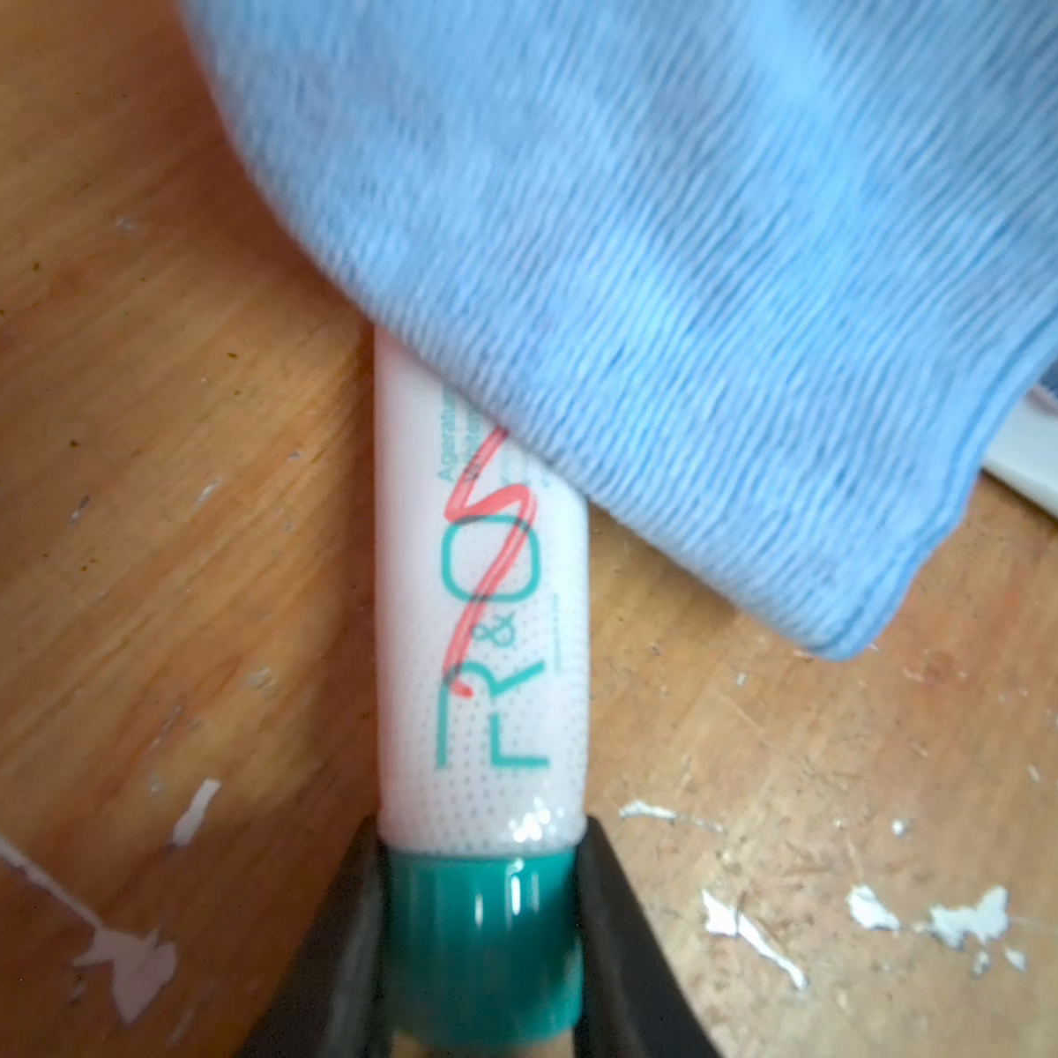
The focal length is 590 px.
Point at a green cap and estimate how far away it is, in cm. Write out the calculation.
Location: (483, 942)
Opposite edges: (385, 949), (579, 948)
Size in the image = √((579 − 385)² + (949 − 948)²) = 194 px
True size ≈ 2.2 cm
Distance from the camera = focal length × true size / size in the image = 590 × 2.2 / 194 = 6.7 cm
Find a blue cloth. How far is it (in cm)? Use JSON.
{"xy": [742, 236], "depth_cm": 8.3}
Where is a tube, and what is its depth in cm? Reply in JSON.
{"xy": [478, 516], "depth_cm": 8.9}
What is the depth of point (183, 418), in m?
0.11
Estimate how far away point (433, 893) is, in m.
0.07
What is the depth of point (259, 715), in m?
0.10
